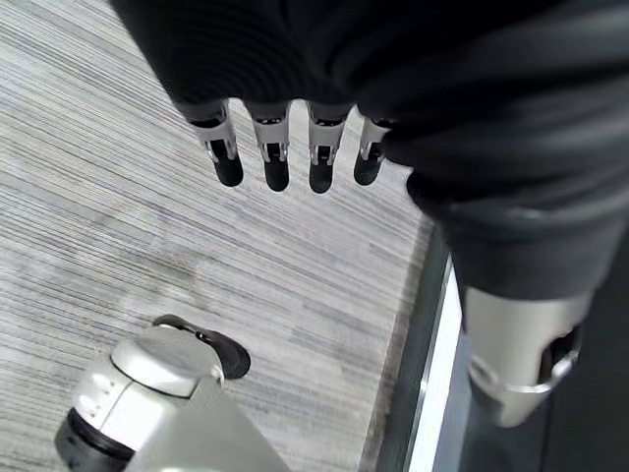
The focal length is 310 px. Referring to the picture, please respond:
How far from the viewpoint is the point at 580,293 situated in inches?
2.38

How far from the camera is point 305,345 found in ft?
2.086

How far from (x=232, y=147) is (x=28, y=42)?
66.7 centimetres

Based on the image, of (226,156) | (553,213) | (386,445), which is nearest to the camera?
(553,213)

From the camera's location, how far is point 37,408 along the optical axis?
0.463 m

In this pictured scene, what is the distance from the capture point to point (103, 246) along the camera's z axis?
1.720 feet

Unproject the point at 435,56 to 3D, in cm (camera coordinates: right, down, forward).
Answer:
(1.6, -2.8, 4.4)

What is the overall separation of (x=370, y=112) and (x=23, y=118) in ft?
2.283

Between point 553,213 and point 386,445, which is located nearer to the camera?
point 553,213

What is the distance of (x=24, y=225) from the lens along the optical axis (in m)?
0.486

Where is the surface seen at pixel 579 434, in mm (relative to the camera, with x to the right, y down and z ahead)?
(496, 348, 583)

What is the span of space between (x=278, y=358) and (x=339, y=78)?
2.002 feet

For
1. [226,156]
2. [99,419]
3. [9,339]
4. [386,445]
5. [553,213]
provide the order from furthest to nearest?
[386,445], [9,339], [99,419], [226,156], [553,213]

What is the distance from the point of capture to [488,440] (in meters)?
0.603

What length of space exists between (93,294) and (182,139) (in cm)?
32.1

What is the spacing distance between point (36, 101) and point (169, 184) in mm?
242

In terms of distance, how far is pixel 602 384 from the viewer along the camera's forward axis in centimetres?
58.1

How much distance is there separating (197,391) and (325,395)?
48.3 centimetres

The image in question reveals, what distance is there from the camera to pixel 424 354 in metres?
0.598

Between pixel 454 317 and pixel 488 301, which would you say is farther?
pixel 454 317

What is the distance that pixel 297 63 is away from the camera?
0.067 metres

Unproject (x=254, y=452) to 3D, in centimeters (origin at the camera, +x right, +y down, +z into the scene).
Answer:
(-3.6, 10.6, 16.3)

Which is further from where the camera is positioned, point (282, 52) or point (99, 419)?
point (99, 419)
